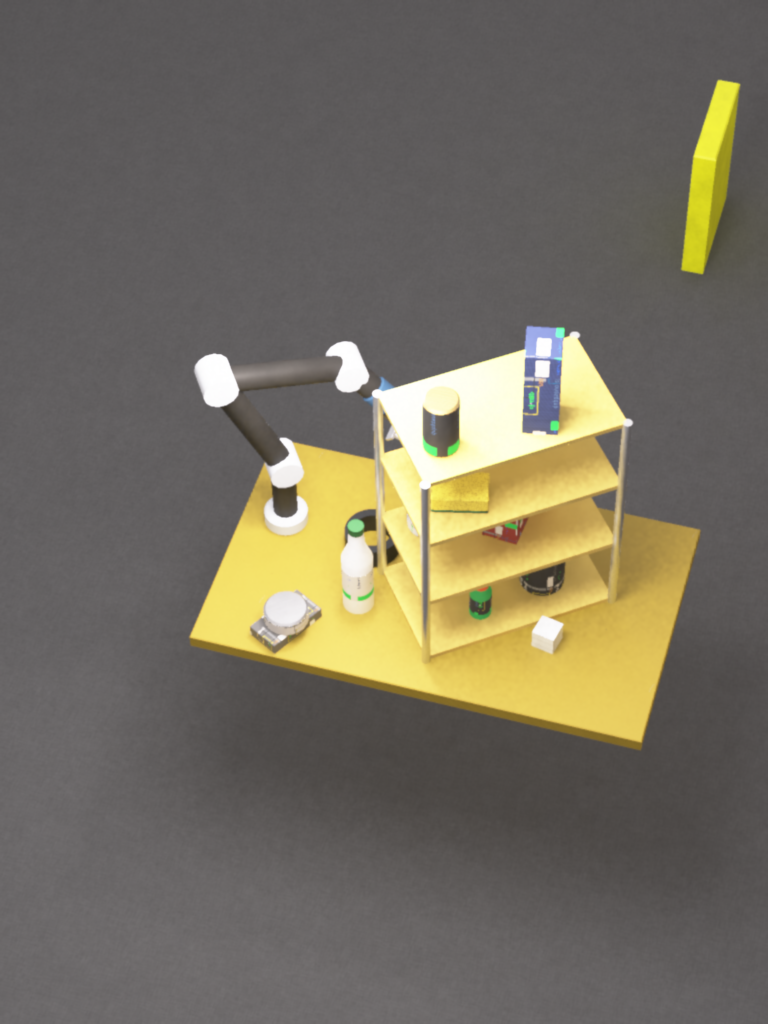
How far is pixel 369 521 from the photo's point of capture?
4.904 m

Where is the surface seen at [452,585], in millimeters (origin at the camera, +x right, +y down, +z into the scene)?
(126, 136, 4612)

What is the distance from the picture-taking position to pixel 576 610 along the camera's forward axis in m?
4.789

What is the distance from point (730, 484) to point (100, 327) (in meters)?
1.602

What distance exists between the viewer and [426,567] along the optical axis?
14.741 feet

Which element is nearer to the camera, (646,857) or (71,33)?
(646,857)

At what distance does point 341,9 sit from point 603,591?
271.2 cm

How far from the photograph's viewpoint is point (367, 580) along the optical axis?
15.508ft

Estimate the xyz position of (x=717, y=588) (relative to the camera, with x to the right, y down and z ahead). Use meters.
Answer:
(0.753, 0.173, 5.645)

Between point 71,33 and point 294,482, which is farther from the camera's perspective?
point 71,33

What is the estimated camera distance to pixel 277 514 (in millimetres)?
4906

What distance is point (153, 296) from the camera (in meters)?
6.263

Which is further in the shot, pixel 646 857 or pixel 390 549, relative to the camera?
pixel 646 857

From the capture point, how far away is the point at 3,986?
5028 mm

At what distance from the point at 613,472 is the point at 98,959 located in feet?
4.872

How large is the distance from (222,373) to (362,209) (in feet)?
6.506

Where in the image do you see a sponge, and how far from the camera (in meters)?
(462, 495), 4.482 meters

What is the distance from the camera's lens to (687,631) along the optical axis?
5.569 meters

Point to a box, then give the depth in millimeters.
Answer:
(542, 380), 4289 millimeters
